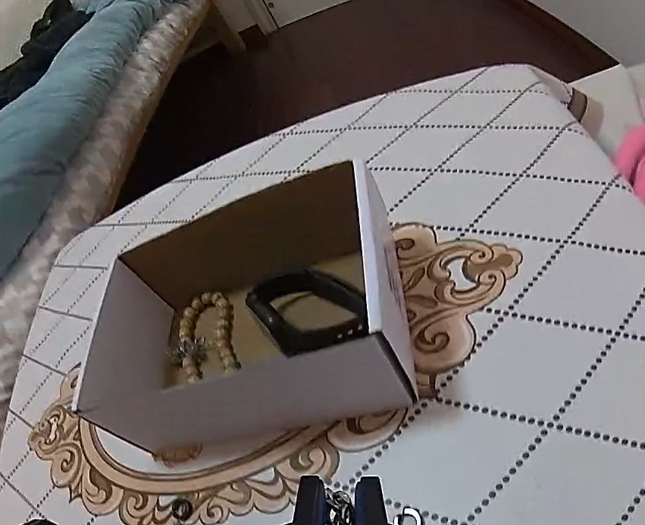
the blue duvet at (1, 174) distance from viewpoint:
52.9cm
the open white cardboard box at (259, 387) z-depth:
20.7cm
lens-to-point (111, 465) distance:
28.2cm
distant one of point (98, 5), point (517, 165):
point (98, 5)
point (497, 268) distance to camera:
26.1cm
viewer distance to point (86, 120):
71.3cm
range to point (428, 205):
31.4cm
sensor-to-point (83, 193) distance:
66.2cm
